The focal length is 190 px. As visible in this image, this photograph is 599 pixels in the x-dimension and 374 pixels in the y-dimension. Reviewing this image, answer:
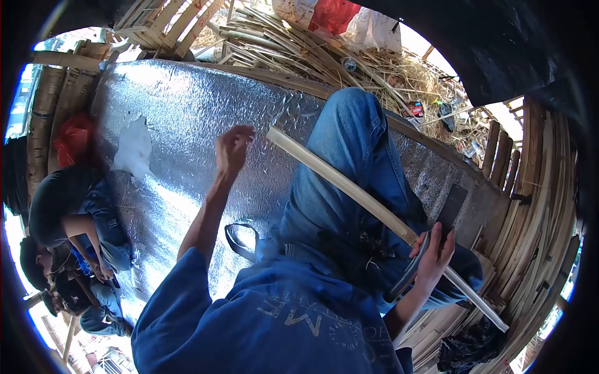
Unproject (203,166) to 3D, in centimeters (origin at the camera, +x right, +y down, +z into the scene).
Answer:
(-25.9, -5.0, 48.8)

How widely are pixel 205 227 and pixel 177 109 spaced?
1.296ft

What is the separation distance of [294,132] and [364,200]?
0.242m

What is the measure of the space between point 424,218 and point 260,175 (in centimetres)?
45.1

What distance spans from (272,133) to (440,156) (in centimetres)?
47.5

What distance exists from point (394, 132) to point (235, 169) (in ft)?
1.362

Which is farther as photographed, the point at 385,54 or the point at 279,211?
the point at 385,54

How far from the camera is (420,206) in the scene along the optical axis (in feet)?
1.417

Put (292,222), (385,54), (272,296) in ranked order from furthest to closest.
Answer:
(385,54) → (292,222) → (272,296)

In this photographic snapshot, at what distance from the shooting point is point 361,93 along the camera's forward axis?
32.5 centimetres

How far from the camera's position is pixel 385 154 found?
0.362 meters

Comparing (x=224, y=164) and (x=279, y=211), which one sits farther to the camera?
(x=279, y=211)

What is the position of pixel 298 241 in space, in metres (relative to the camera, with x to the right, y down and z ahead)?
(0.003, 0.118, 0.389)

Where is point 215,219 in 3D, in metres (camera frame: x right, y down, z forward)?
(-0.163, 0.071, 0.360)

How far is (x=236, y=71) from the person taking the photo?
18.44 inches

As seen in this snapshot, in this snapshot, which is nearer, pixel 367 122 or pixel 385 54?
pixel 367 122

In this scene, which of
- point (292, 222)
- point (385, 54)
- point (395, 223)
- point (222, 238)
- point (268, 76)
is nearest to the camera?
point (395, 223)

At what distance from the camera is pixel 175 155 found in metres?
0.493

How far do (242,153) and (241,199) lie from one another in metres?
0.158

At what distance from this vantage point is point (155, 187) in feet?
1.761

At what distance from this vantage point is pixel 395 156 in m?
0.374

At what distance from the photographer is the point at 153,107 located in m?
0.484

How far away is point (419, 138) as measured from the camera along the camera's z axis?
44.5 cm
